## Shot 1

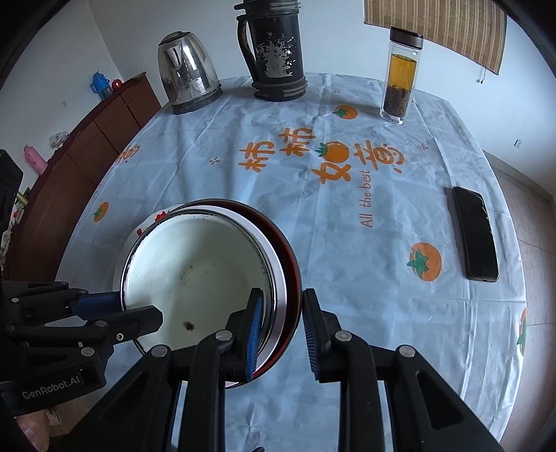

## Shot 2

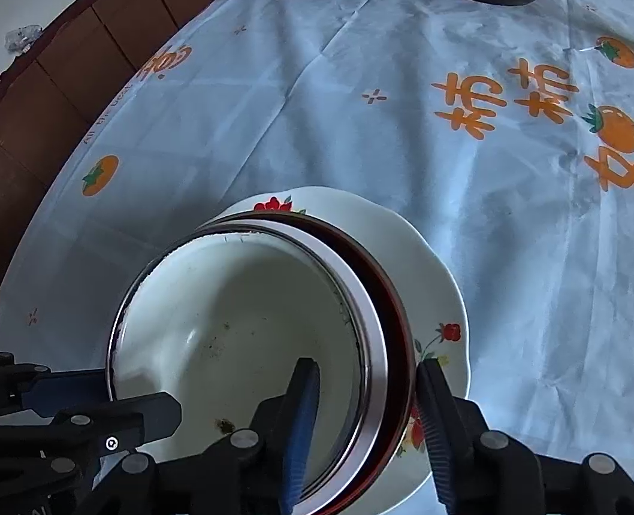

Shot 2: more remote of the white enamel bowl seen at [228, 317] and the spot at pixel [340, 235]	the white enamel bowl seen at [228, 317]
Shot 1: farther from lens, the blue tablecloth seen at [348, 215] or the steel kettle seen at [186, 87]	the steel kettle
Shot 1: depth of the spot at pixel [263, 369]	10.8 centimetres
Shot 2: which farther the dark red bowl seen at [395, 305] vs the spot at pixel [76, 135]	the spot at pixel [76, 135]
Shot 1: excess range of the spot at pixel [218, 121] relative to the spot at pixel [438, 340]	24.5 centimetres
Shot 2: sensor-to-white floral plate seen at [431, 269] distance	16.9 centimetres
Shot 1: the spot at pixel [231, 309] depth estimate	15.4 centimetres
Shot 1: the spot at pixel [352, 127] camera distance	36.5 centimetres
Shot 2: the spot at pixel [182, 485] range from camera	6.6 centimetres
